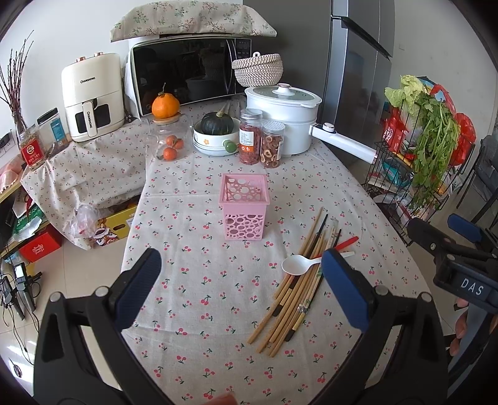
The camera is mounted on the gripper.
the white spoon depth estimate - 11.6 in
the pink holder span - 4.6 in
camera-nearest of the pink holder and the dark-doored microwave - The pink holder
width across the pink holder - 2.6 in
